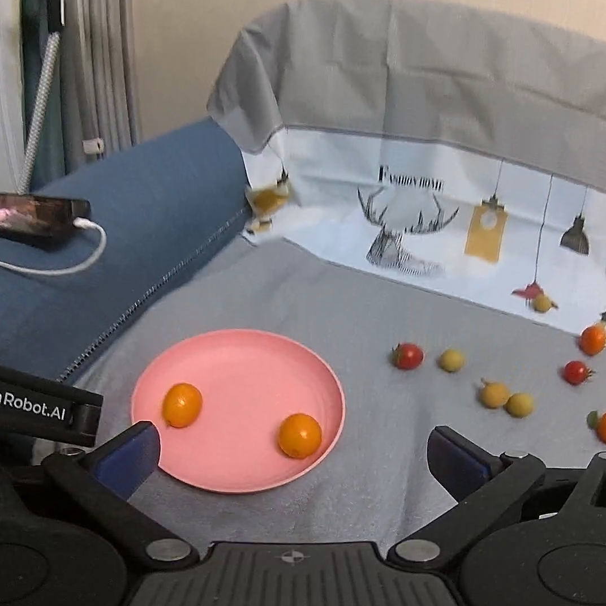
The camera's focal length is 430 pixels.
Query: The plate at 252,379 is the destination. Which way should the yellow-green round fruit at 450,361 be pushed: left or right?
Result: left
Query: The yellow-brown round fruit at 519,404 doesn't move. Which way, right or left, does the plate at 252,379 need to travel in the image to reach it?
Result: right
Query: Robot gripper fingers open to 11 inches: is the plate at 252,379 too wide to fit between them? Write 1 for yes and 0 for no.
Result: 0
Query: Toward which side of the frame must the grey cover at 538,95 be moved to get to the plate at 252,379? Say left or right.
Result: left
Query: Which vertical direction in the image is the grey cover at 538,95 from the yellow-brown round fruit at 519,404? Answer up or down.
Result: up
